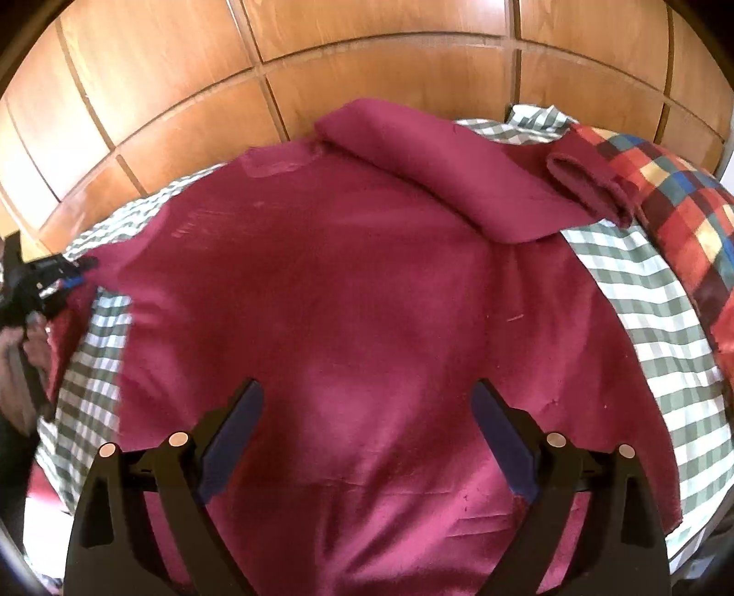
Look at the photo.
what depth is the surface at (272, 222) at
241 millimetres.
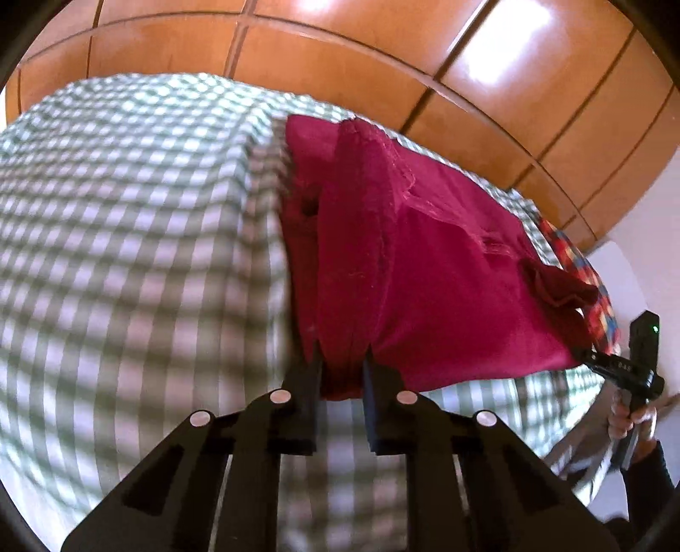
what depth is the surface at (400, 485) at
126 millimetres.
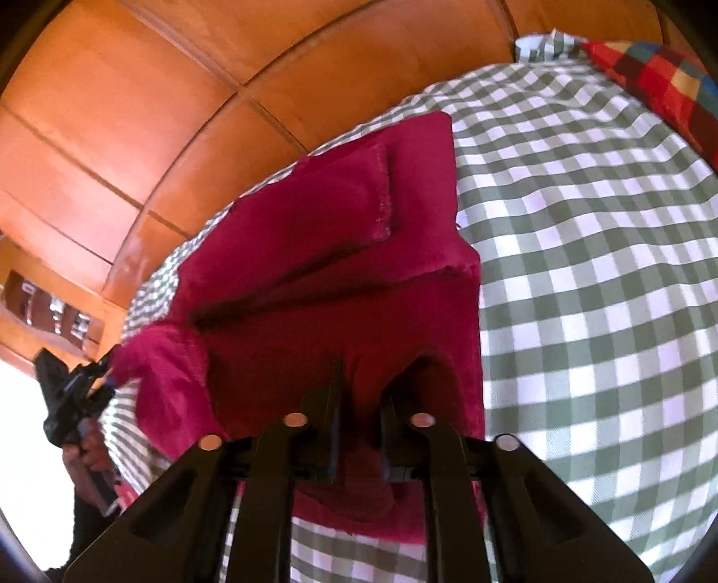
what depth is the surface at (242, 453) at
68 millimetres.
